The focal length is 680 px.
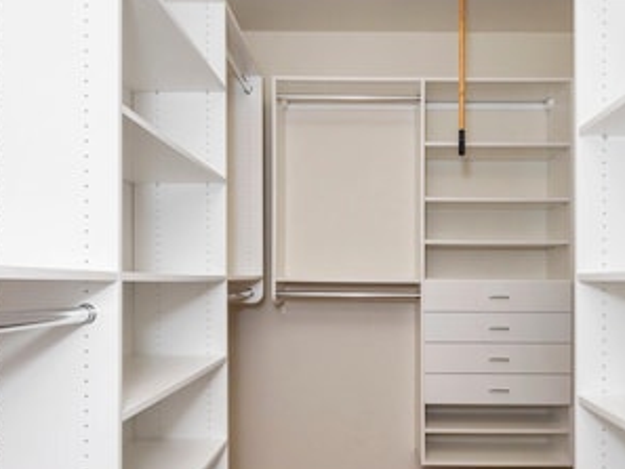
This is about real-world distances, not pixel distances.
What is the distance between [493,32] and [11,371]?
286cm

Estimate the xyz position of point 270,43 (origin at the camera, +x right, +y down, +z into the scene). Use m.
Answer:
(-0.21, -0.92, 3.43)

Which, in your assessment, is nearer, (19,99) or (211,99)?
(19,99)

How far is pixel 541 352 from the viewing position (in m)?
2.92

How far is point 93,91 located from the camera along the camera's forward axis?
4.16 feet

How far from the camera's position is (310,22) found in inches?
130

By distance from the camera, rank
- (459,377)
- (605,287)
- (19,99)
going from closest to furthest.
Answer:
(19,99), (605,287), (459,377)

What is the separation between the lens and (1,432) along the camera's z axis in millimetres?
1214

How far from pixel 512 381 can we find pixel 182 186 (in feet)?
5.36

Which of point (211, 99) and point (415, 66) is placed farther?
point (415, 66)

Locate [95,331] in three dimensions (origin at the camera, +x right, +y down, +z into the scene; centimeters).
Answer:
(-40, 18, 124)

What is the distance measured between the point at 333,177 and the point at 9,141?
2191mm

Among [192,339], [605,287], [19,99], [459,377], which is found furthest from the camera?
[459,377]

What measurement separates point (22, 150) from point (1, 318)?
40cm

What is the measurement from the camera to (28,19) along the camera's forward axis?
129cm

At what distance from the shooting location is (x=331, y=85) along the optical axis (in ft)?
10.5

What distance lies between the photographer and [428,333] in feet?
9.67

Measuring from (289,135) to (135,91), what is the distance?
1072 mm

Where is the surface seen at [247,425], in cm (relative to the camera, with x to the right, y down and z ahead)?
(-32, 94, 324)

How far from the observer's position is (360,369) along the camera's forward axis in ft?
10.7

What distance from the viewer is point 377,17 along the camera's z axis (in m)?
3.23

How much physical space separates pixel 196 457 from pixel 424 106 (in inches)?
71.0

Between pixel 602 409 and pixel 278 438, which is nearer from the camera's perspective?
pixel 602 409
